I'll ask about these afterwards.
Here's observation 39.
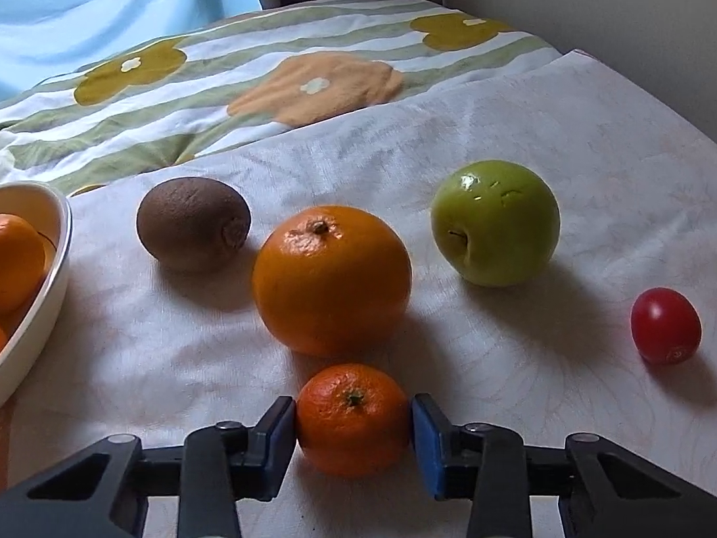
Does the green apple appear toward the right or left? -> right
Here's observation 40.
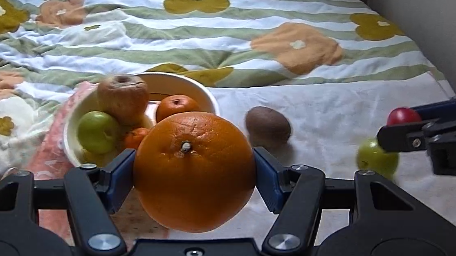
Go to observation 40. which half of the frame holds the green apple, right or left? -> right
